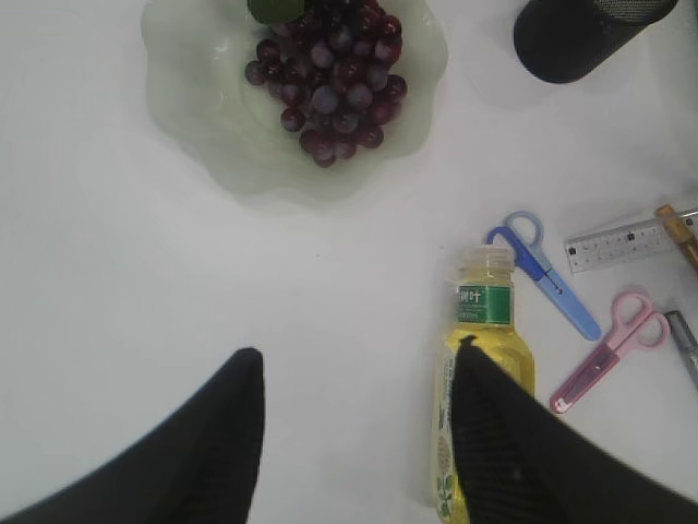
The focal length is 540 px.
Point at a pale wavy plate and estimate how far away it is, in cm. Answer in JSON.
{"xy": [200, 40], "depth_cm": 41.9}
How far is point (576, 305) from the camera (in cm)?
44.5
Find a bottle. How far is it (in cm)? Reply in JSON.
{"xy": [485, 288], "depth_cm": 39.4}
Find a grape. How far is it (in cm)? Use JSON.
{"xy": [325, 100], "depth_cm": 37.4}
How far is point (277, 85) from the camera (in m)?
0.415
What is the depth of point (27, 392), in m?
0.406
